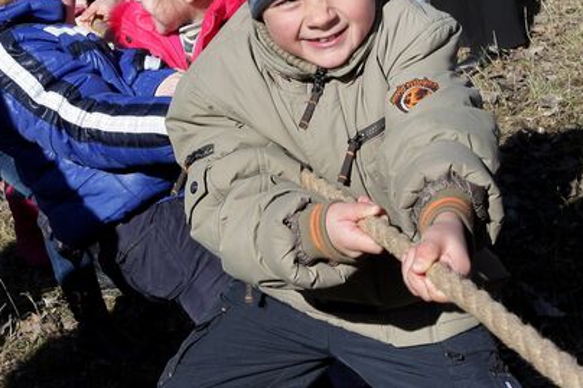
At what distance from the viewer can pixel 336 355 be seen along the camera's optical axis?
336 cm

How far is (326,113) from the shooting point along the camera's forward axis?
3124 millimetres

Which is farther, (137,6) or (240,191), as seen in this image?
(137,6)

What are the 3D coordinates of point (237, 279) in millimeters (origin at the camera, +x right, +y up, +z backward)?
(-152, -239, -3359)

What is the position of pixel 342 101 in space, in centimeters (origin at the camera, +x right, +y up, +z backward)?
(13, 24, -311)

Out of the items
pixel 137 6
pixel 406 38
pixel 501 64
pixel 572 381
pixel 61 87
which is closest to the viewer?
pixel 572 381

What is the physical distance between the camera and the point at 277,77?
10.4 feet

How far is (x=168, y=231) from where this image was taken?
4.18 metres

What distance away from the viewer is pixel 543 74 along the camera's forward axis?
6751mm

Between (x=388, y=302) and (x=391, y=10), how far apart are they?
764 mm

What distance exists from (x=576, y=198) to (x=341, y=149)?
2474mm

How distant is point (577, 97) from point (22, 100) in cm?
319

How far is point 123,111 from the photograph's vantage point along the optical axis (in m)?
4.06

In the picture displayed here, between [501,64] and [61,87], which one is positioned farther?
[501,64]

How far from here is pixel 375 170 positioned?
3.10 meters

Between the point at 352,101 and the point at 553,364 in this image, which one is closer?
the point at 553,364

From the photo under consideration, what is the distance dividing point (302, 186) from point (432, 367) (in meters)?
0.60

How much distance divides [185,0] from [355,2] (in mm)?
1602

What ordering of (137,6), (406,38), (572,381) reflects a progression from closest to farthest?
(572,381) < (406,38) < (137,6)

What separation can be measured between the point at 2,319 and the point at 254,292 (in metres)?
2.84

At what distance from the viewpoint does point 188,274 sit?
4.08m

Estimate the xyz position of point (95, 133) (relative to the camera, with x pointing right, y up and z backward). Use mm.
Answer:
(-672, 209, -4096)

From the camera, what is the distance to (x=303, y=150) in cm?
320
